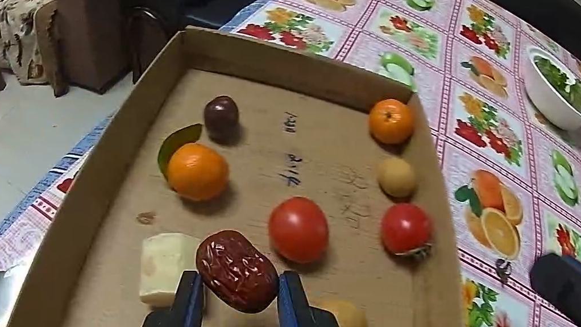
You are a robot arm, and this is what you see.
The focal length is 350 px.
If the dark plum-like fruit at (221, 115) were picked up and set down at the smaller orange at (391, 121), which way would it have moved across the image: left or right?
right
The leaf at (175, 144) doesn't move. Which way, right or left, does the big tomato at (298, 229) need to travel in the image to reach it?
left
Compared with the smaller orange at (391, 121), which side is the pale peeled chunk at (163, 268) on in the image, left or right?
left
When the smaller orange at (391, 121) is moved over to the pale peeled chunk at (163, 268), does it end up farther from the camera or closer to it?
closer
